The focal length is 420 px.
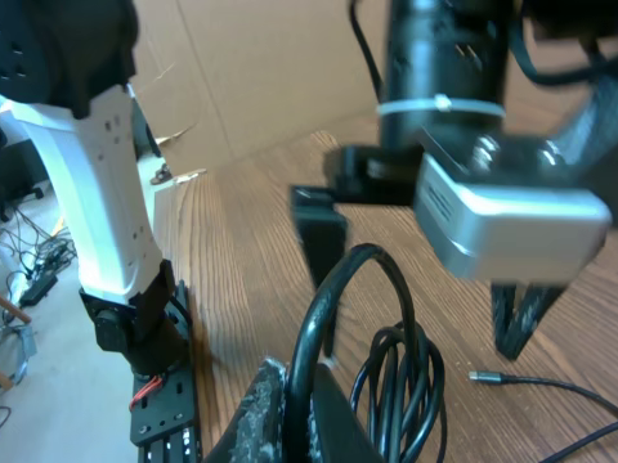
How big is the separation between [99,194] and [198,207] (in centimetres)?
52.8

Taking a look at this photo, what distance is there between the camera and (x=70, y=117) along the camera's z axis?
27.1 centimetres

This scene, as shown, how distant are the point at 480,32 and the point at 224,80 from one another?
0.834 meters

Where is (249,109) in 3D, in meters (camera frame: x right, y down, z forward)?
(-0.138, -0.282, 0.965)

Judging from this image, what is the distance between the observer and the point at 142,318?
0.406m

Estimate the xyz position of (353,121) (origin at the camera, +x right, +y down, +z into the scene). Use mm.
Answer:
(108, -266, 1010)

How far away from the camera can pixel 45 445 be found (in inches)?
48.07

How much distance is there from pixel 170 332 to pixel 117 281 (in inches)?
4.45

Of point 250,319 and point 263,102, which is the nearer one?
point 250,319

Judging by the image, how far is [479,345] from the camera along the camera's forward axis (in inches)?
17.46

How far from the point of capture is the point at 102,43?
0.259 metres

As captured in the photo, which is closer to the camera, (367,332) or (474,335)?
(474,335)

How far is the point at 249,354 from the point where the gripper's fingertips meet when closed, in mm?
433

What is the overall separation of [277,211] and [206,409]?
15.29 inches

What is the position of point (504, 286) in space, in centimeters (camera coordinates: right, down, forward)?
(10.2, 2.9, 21.8)

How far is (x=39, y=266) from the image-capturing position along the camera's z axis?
6.684 ft

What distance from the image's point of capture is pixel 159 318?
0.443m

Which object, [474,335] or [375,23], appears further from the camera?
[375,23]

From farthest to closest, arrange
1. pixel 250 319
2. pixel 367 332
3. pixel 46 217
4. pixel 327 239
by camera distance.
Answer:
1. pixel 46 217
2. pixel 250 319
3. pixel 367 332
4. pixel 327 239

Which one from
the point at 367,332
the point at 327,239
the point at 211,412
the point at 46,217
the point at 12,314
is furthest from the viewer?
the point at 46,217

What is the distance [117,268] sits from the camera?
1.200 feet

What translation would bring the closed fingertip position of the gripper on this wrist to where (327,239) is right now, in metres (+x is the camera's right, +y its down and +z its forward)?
(0.009, -0.031, 0.081)

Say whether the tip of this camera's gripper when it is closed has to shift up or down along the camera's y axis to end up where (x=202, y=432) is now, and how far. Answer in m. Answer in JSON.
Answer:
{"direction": "down", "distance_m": 0.175}

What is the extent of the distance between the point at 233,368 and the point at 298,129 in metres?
0.673

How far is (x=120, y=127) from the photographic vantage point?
30.8 cm

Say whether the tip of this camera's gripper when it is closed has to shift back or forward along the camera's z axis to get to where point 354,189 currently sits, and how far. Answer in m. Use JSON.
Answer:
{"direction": "forward", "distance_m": 0.105}

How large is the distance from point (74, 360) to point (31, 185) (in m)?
1.798
